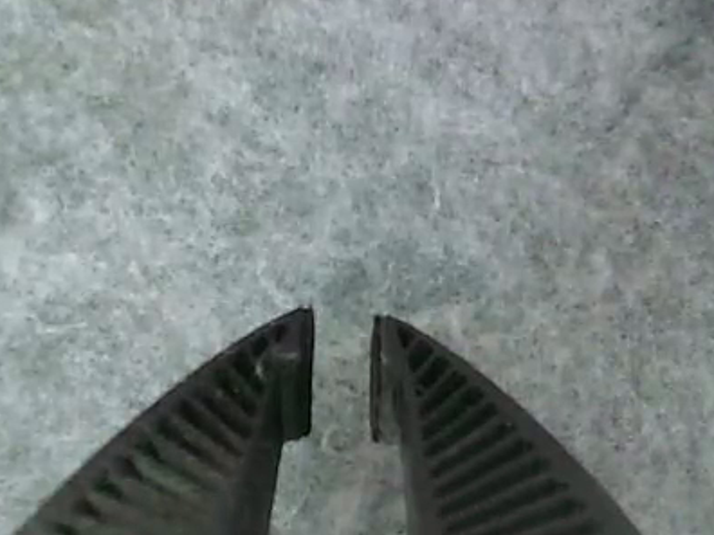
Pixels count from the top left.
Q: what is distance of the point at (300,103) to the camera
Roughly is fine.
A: About 163 mm from the camera.
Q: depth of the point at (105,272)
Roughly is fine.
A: Roughly 159 mm from the viewpoint.
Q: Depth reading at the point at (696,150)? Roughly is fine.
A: Depth: 167 mm.
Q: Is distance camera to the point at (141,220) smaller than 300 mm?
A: Yes
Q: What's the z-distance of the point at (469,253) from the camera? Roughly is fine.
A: That's 163 mm.
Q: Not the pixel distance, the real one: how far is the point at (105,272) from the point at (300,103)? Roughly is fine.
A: I'd say 50 mm.
